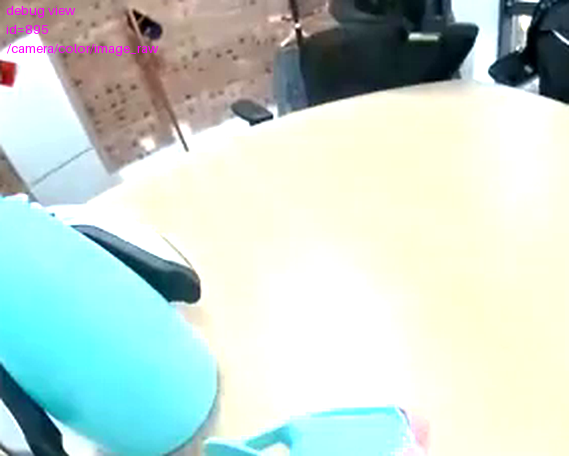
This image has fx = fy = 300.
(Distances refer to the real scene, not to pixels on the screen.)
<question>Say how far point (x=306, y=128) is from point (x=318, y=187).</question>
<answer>22.6 cm</answer>
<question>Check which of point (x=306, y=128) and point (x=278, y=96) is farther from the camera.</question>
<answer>Point (x=278, y=96)</answer>
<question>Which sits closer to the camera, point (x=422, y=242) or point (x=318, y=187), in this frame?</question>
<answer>Point (x=422, y=242)</answer>
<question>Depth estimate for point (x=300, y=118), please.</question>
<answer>61.1 cm</answer>
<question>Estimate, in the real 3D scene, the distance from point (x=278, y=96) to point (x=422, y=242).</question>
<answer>292.4 cm</answer>
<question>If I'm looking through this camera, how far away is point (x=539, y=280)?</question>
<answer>18.4 cm</answer>
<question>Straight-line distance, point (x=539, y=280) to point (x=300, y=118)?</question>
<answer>51.2 cm</answer>
